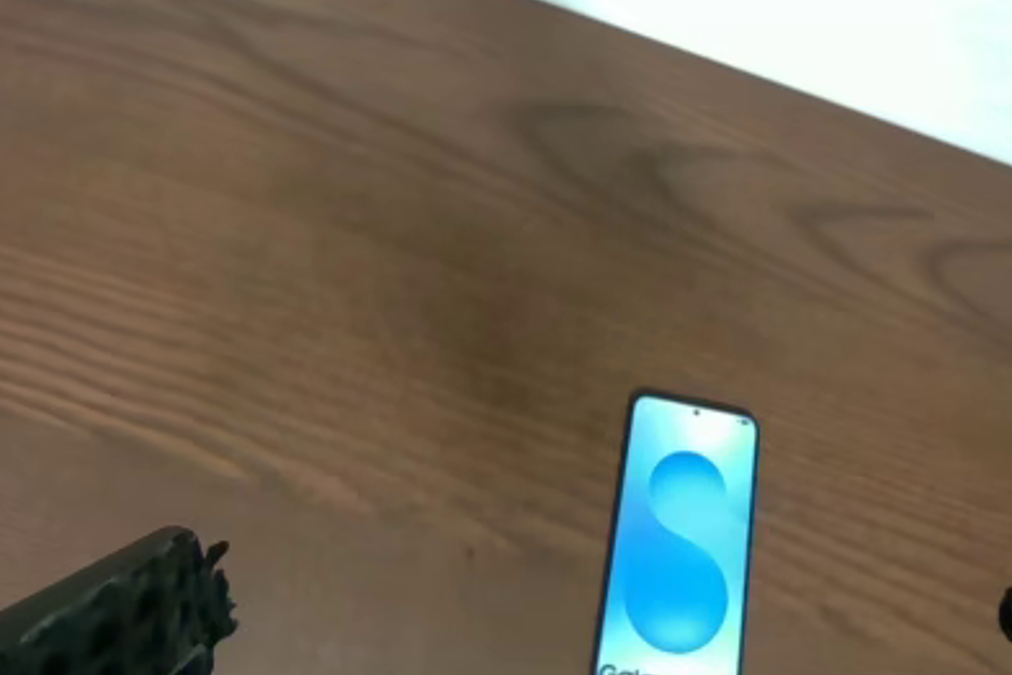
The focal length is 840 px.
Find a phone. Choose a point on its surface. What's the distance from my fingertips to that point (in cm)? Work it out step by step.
Where the fingertips would meet: at (603, 577), depth: about 9.5 cm
Phone: at (683, 521), depth: about 44.5 cm
Ahead = object depth - fingertip depth = 44.5 - 9.5 = 35.0 cm
Right of the fingertips: about 3.9 cm
Down from the fingertips: about 9.4 cm
Total distance = sqrt(ahead^2 + right^2 + down^2) = sqrt(35.0^2 + 3.9^2 + 9.4^2) = 36.4 cm
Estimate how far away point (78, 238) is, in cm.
43.7
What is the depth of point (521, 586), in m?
0.421
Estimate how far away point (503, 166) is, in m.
0.517
